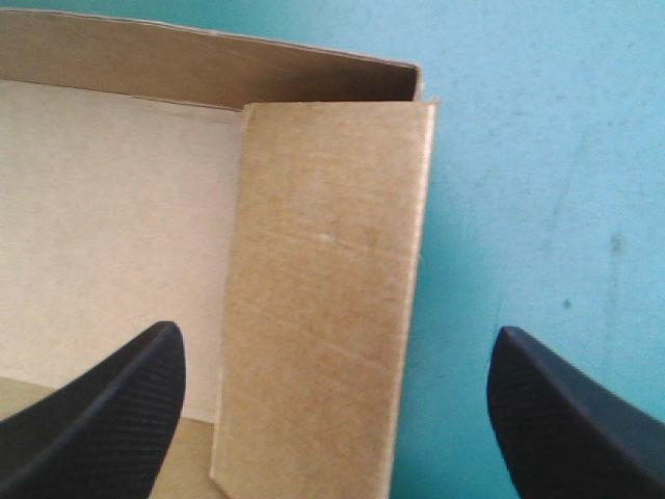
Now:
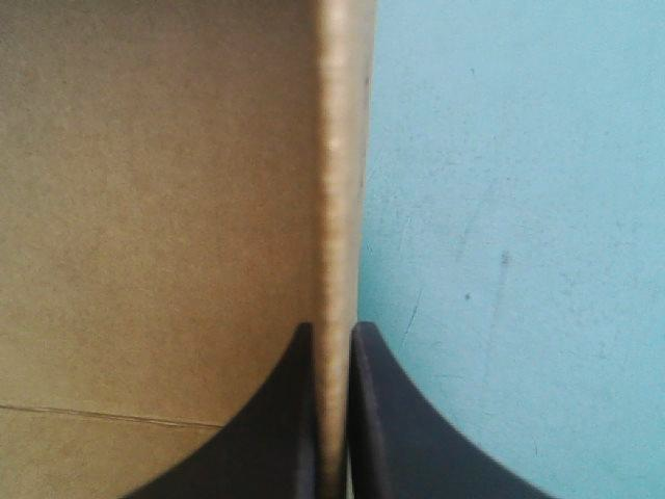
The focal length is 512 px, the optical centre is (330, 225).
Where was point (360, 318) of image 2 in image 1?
[421, 349]
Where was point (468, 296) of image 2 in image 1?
[567, 303]
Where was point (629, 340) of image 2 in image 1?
out of view
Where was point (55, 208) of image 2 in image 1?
out of view
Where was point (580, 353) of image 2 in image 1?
out of view
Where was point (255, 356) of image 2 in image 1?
out of view
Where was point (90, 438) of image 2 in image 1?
out of view
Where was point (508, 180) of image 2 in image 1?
[612, 125]
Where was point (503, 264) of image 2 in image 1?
[614, 251]
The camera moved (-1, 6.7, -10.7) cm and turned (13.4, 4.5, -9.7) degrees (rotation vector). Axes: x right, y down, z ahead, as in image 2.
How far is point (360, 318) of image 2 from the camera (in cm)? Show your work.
Same point in image 1: (421, 349)
Lens distortion: small
With the camera's turn undone = (421, 349) rotated by (-13.4, -4.5, 9.7) degrees = (352, 495)
Disparity in y = 495 − 318 = 177 px
Pixels from centre = 495 − 225 = 270 px
Depth = (focal length × move down − pixels from centre × move ahead) / disparity = (512 × 6.7 − 270 × (-10.7)) / 177 = (3430.4 − (-2889)) / 177 = 6319.4 / 177 = 35.7 cm
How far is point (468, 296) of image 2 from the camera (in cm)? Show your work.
Same point in image 1: (567, 303)
Lens distortion: small
With the camera's turn undone = (567, 303) rotated by (-13.4, -4.5, 9.7) degrees = (508, 466)
Disparity in y = 466 − 296 = 170 px
Pixels from centre = 466 − 225 = 241 px
Depth = (focal length × move down − pixels from centre × move ahead) / disparity = (512 × 6.7 − 241 × (-10.7)) / 170 = (3430.4 − (-2578.7)) / 170 = 6009.1 / 170 = 35.3 cm
